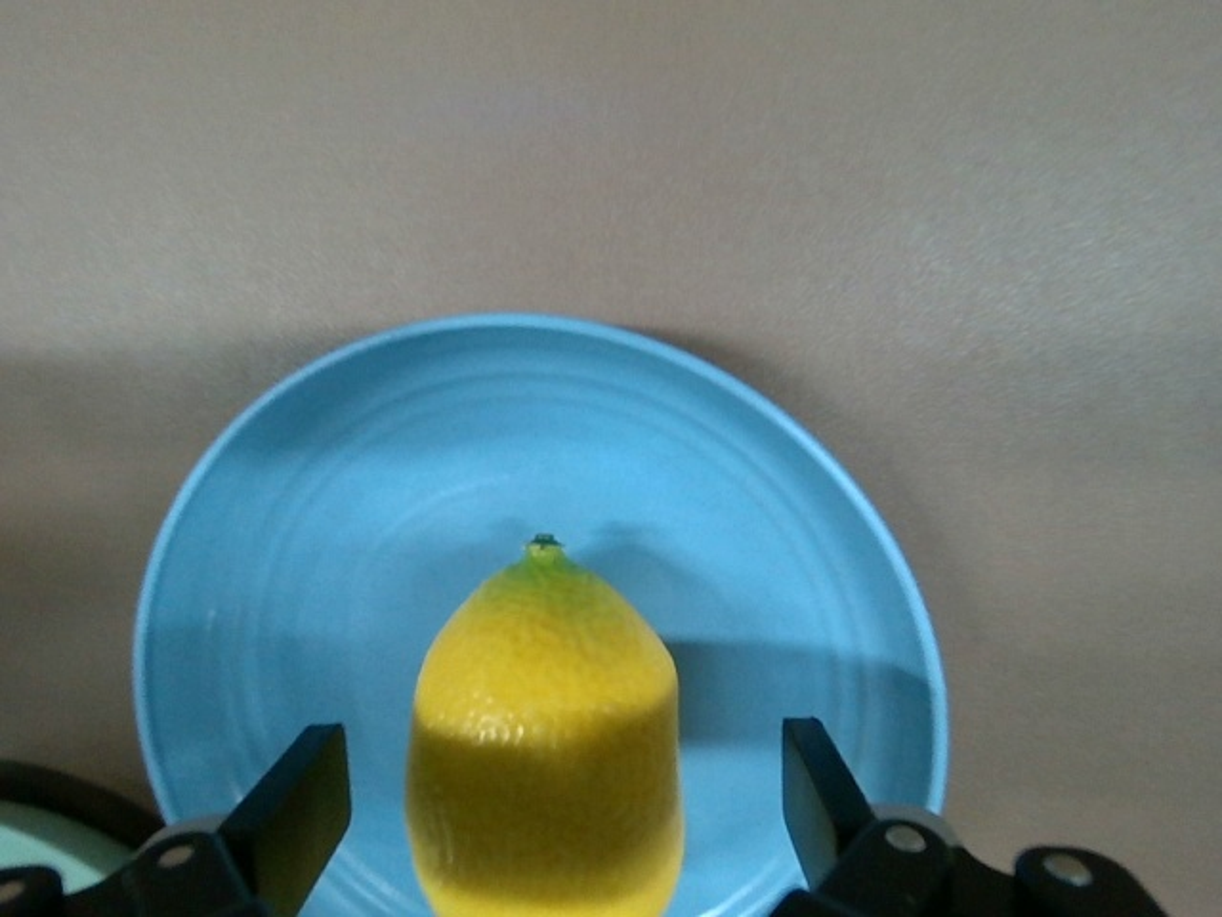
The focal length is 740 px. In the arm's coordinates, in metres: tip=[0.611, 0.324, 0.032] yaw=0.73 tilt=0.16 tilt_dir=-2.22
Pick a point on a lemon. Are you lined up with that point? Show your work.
Lemon: pixel (545, 738)
Spot straight below the gripper: (567, 730)
Error right in the picture ≈ 0.003 m
Error up in the picture ≈ 0.014 m
Picture right, in the arm's axes = (cos(yaw), sin(yaw)) = (cos(0.73), sin(0.73)) = (0.745, 0.667)
Picture up, in the arm's axes = (-sin(yaw), cos(yaw)) = (-0.667, 0.745)
Move = error right × picture right + error up × picture up = 0.003 × (0.745, 0.667) + 0.014 × (-0.667, 0.745) = (-0.007, 0.012) m
Target = tip + move = (0.611, 0.324) + (-0.007, 0.012) = (0.604, 0.336) m
Distance to move = √((-0.007)² + 0.012²) = 0.014 m
Lined up (within 0.02 m)? 0.014 < 0.02, so yes
